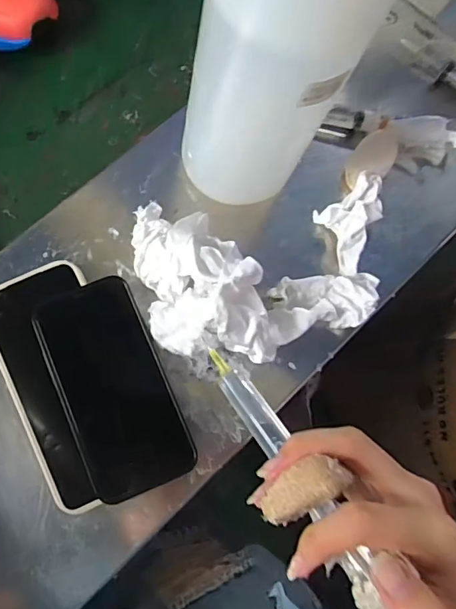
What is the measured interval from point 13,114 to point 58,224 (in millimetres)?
138

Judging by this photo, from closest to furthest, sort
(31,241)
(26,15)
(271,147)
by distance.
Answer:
(271,147) < (31,241) < (26,15)

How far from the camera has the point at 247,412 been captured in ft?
0.892

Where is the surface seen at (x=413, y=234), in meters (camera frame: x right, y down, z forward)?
(0.149, -0.058, 0.429)

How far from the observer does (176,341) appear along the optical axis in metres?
0.340

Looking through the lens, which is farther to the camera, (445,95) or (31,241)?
(445,95)

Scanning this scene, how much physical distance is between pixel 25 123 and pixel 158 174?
146 millimetres

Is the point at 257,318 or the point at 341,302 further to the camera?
the point at 341,302

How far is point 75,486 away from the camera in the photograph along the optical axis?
12.50 inches

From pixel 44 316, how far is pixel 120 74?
0.265 m

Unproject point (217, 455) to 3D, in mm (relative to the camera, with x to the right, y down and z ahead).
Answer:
(-10, 110, 357)

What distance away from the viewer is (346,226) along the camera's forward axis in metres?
0.401

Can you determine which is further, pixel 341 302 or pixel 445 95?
pixel 445 95

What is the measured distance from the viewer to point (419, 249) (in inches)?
16.82

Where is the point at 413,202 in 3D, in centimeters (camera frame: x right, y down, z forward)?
(14.9, -8.4, 42.9)

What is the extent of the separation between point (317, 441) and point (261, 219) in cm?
21.9

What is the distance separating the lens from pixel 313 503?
23.0cm

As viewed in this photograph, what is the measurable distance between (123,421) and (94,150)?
251 mm

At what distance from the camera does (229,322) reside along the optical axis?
1.086 ft

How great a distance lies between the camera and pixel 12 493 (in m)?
0.323

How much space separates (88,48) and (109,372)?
1.104ft

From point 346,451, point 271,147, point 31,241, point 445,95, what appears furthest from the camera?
point 445,95

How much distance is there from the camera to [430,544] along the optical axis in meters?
0.234
